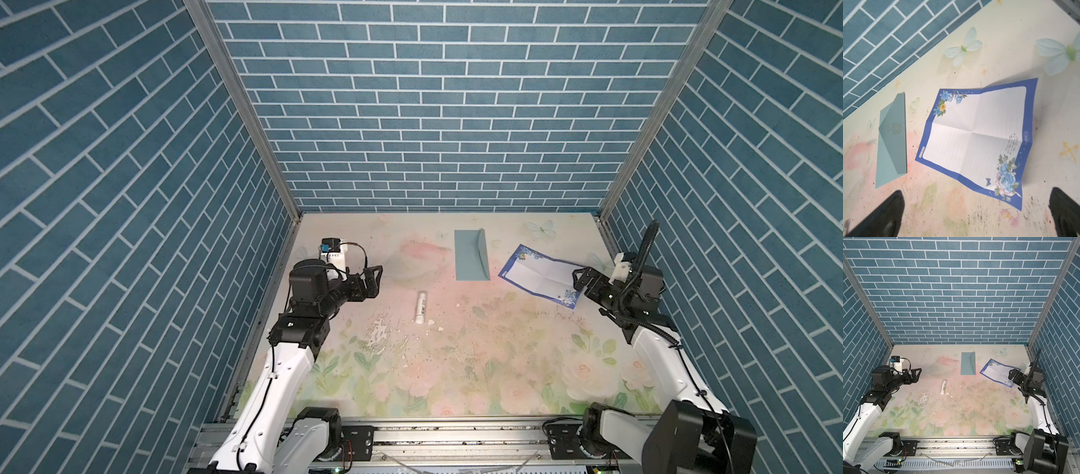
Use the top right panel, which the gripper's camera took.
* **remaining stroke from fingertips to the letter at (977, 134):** 7 inches
